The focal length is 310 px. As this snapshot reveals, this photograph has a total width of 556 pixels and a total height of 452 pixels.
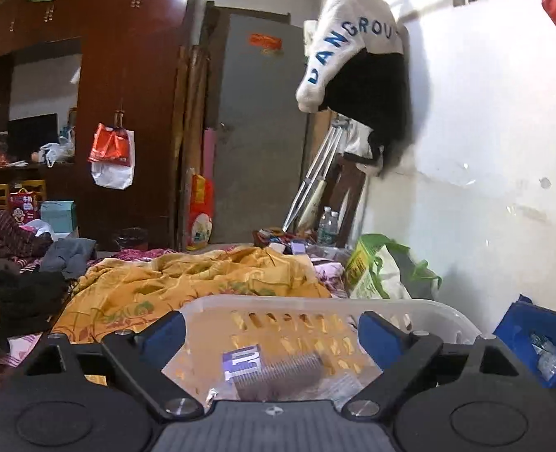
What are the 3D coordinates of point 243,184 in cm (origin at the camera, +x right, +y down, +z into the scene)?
(-29.0, -35.1, 254.6)

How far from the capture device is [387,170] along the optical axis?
4.266ft

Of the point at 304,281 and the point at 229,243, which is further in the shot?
the point at 229,243

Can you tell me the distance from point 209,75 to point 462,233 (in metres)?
2.275

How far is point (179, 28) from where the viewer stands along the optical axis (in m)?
1.791

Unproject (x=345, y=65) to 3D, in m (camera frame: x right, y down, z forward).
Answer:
(0.253, -0.601, 1.021)

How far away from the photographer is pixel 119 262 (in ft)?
3.421

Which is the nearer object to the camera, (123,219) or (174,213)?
(123,219)

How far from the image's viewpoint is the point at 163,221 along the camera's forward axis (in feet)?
7.163

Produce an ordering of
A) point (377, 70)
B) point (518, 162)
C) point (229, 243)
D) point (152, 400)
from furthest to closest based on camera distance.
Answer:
point (229, 243) → point (377, 70) → point (518, 162) → point (152, 400)

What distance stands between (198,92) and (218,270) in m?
1.802

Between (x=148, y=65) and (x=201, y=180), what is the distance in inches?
39.10

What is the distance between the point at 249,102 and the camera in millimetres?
2362

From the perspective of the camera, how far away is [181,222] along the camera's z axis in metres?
2.353

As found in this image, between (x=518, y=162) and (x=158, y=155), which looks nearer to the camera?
(x=518, y=162)

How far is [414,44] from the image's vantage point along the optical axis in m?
1.043

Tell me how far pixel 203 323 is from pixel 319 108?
982mm

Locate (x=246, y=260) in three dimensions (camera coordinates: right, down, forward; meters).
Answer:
(-0.119, 0.129, 1.150)

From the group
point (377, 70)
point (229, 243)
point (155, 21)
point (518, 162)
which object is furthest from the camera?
point (229, 243)

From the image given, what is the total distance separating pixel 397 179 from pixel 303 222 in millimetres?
682

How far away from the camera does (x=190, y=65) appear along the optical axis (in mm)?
2176

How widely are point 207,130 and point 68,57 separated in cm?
154.6

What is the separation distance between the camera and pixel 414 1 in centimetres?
98.8
